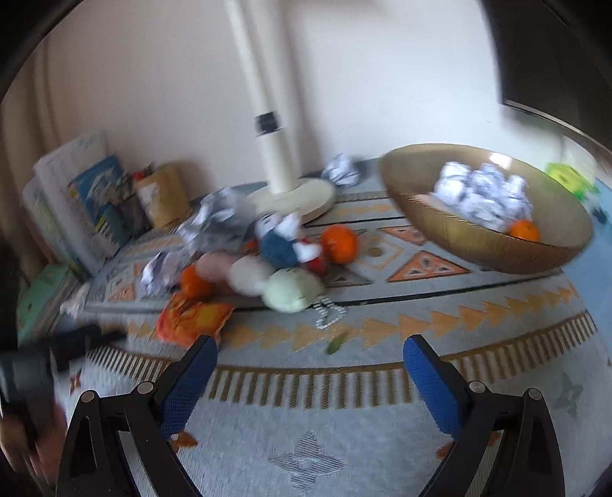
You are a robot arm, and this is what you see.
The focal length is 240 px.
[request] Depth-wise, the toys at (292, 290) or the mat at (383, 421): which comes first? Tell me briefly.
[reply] It looks like the mat is nearer.
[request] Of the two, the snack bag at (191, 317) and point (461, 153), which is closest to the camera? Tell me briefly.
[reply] The snack bag at (191, 317), it seems.
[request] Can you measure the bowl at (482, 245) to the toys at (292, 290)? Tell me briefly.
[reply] That's roughly 145 millimetres.
